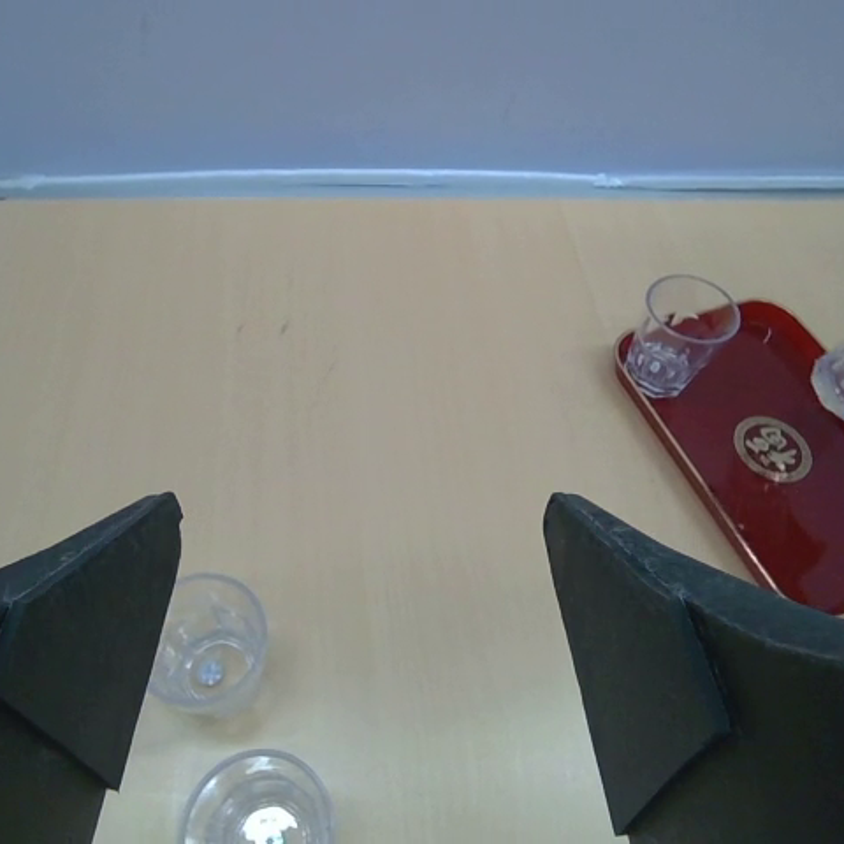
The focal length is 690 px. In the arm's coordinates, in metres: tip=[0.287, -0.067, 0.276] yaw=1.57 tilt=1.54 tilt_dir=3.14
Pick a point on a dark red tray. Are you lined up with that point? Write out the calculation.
Dark red tray: pixel (820, 519)
Where the gripper would land if lowered straight down: (351, 767)
Error right in the image ≈ 0.309 m
Error up in the image ≈ 0.151 m
Image right, in the arm's axes = (cos(yaw), sin(yaw)) = (cos(1.57), sin(1.57)) = (0.001, 1.000)
Image up, in the arm's axes = (-sin(yaw), cos(yaw)) = (-1.000, 0.001)
Move = error right × image right + error up × image up = 0.309 × (0.001, 1.000) + 0.151 × (-1.000, 0.001) = (-0.151, 0.309) m
New position = tip + move = (0.287, -0.067) + (-0.151, 0.309) = (0.136, 0.242) m
Distance to move = √((-0.151)² + 0.309²) = 0.344 m
Lined up (within 0.02 m)? 0.344 ≥ 0.02, so no
